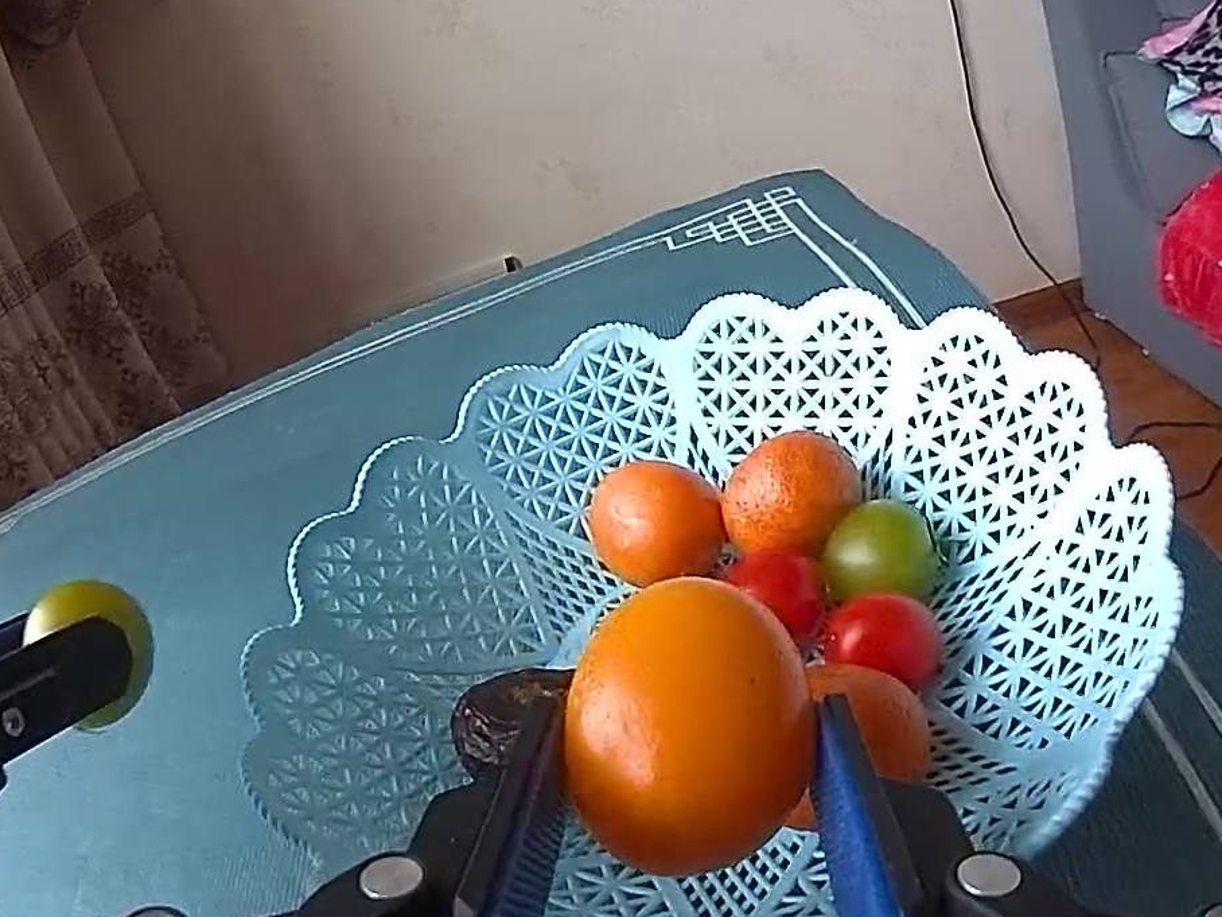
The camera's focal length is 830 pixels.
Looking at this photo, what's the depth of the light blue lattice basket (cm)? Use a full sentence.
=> Measured from the camera, the light blue lattice basket is 24.3 cm away.
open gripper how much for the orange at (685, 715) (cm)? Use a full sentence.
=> The estimated width of the orange at (685, 715) is 3.5 cm.
